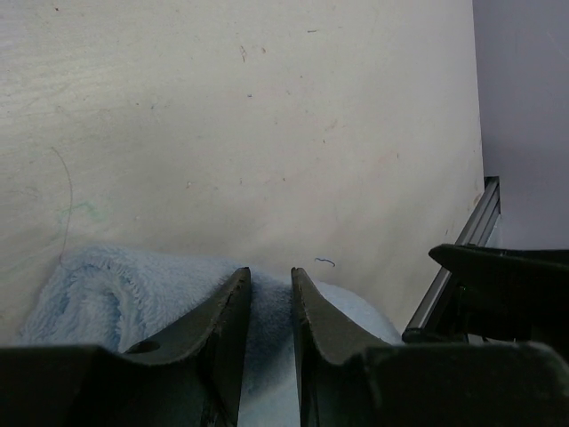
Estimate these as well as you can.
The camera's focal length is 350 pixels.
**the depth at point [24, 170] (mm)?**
Somewhere near 107 mm.

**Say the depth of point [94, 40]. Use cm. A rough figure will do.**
Around 12 cm.

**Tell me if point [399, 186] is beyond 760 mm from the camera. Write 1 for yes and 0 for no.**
0

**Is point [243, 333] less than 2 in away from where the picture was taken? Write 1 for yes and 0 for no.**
0

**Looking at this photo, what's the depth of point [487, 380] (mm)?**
About 32 mm from the camera.

